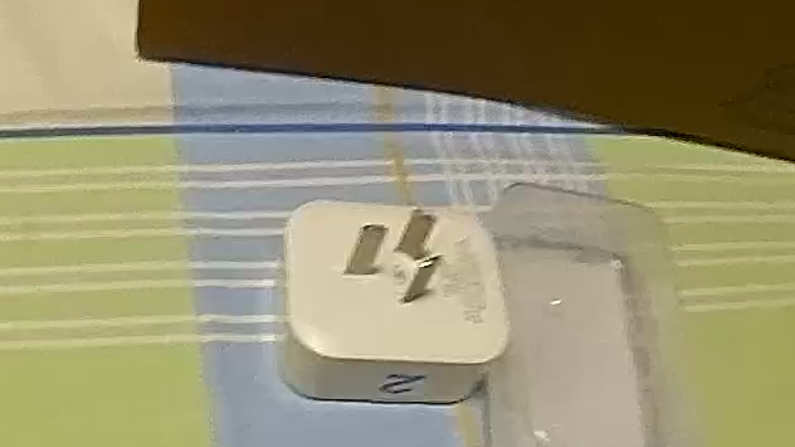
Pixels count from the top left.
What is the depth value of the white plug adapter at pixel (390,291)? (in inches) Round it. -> That's 10 inches.
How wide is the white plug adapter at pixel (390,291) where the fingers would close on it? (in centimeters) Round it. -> That'd be about 6 centimeters.
